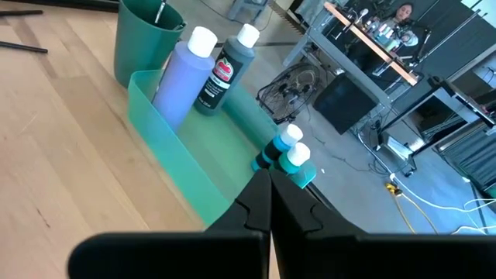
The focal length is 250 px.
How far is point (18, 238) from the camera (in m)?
0.21
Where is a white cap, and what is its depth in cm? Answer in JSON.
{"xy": [202, 42], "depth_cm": 27.1}
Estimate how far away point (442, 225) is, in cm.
258.4
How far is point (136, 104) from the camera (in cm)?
32.0
